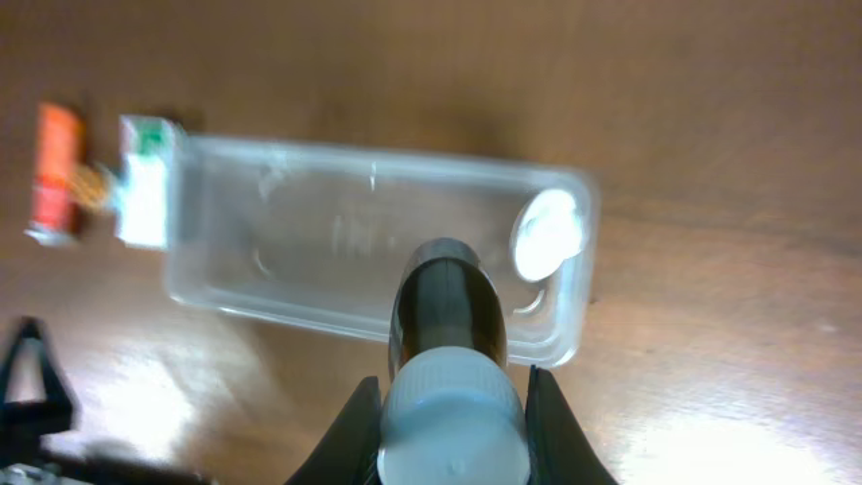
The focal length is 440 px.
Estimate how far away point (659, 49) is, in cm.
35.5
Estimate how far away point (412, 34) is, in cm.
39.4
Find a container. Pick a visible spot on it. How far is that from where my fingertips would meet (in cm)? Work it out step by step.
Where the fingertips would meet: pixel (426, 401), depth ≈ 9.5 cm
Container: pixel (303, 220), depth ≈ 42.3 cm
Ahead = object depth - fingertip depth = 42.3 - 9.5 = 32.8 cm
Right of the fingertips ≈ -11.9 cm
Down from the fingertips ≈ -5.5 cm
Total distance = √(ahead² + right² + down²) = √(32.8² + (-11.9)² + (-5.5)²) = 35.3 cm
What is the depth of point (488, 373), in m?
0.079
